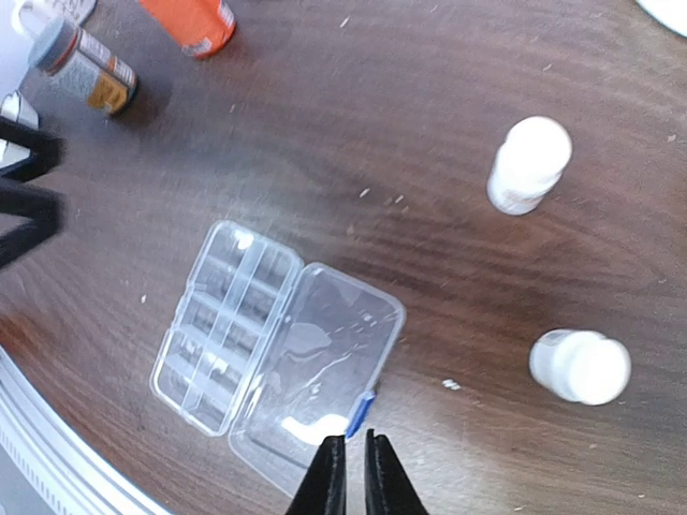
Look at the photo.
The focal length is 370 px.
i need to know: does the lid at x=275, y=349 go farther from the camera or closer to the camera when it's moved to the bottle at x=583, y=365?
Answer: closer
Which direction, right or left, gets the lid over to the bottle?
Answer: right
